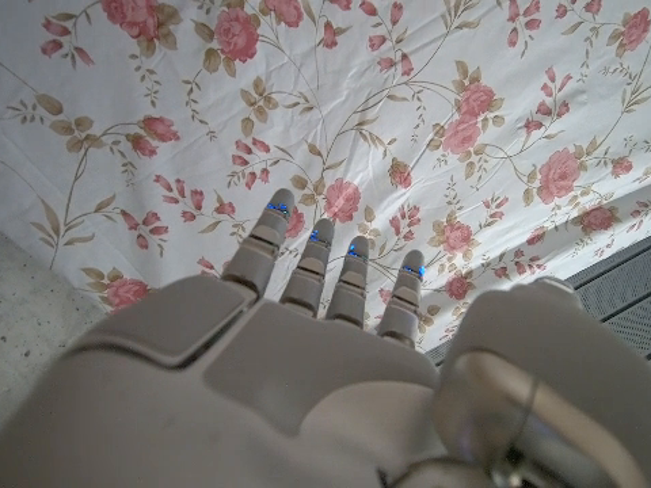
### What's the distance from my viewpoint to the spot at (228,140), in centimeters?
The spot at (228,140) sits about 42.5 centimeters away.

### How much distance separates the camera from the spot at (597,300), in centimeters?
I'd say 124.2 centimeters.

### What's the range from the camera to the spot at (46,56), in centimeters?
It's about 37.2 centimeters away.

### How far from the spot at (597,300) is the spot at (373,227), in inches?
Somewhere around 55.5 inches.

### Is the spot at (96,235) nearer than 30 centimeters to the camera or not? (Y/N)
N

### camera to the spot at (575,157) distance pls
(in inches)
The camera is 18.9 inches from the spot at (575,157).

